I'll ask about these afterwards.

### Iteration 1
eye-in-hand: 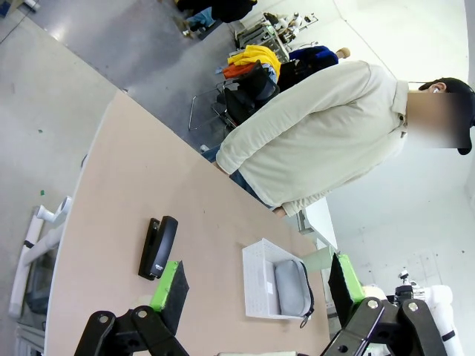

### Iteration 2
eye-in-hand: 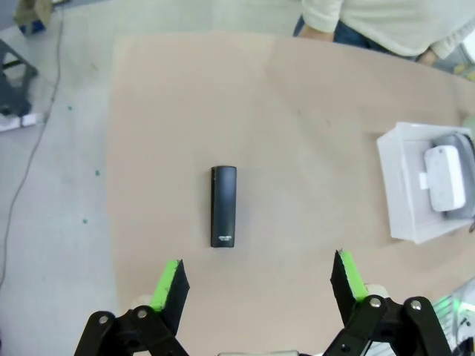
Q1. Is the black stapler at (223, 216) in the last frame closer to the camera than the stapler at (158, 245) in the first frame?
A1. yep

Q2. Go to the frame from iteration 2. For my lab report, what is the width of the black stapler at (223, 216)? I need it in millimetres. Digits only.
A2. 34

